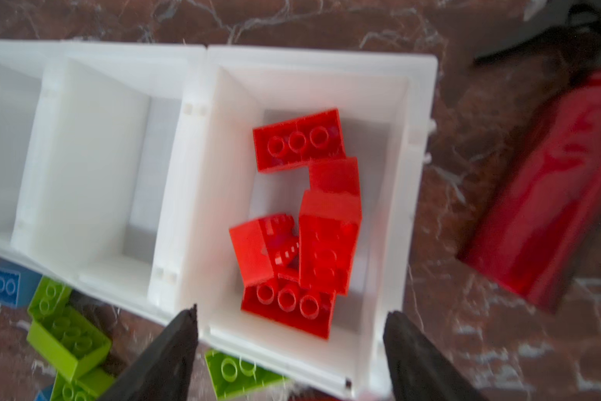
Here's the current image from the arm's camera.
Tell me the width of the red lego at <295, 141> in the real world. (Unit: centimetres) Round it. Answer: ~3 centimetres
Please, the length of the red lego at <295, 141>? (Unit: centimetres) Round it. Answer: ~6 centimetres
Give me a length estimate for the green brick at <64, 337>. (Unit: centimetres) Round it. Answer: ~7 centimetres
